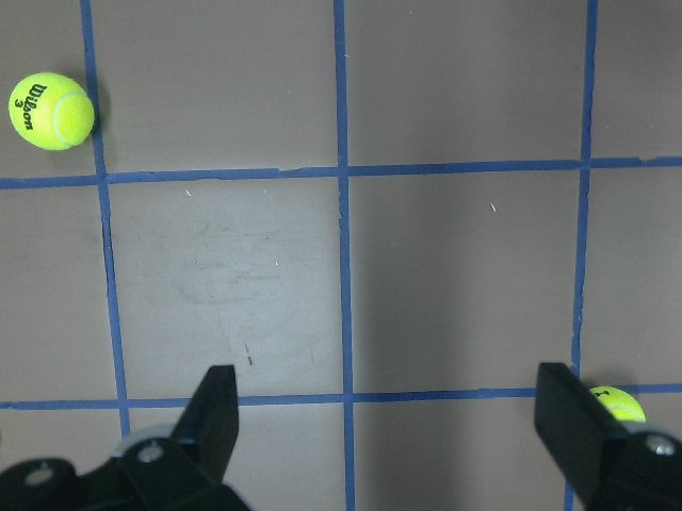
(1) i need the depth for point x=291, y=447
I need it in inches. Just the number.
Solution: 21.0
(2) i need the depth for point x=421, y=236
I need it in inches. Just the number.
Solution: 19.7
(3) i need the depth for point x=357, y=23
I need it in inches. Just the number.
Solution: 18.5
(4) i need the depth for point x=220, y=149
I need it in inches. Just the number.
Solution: 19.2
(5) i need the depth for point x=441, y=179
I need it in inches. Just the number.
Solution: 19.4
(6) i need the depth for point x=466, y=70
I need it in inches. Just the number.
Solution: 18.8
